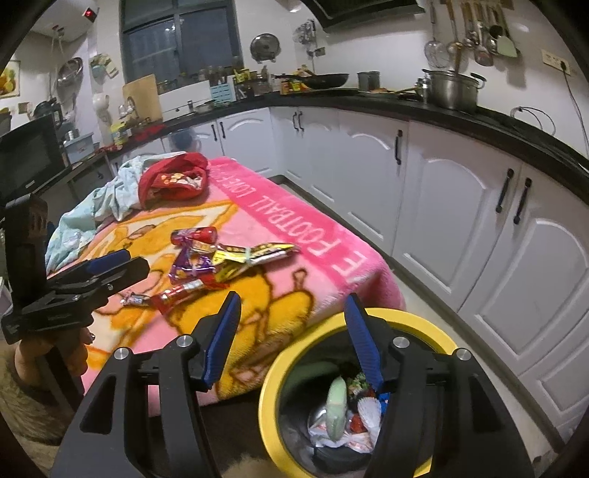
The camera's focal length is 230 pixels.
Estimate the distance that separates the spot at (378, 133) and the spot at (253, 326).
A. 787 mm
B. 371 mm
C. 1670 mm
A
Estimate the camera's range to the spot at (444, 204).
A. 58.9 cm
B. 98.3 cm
A
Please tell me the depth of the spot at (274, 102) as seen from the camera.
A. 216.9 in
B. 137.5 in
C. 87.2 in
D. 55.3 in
D
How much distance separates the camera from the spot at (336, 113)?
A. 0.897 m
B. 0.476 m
A
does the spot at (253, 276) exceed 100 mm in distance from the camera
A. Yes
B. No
A
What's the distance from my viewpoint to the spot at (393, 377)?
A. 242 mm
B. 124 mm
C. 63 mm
C
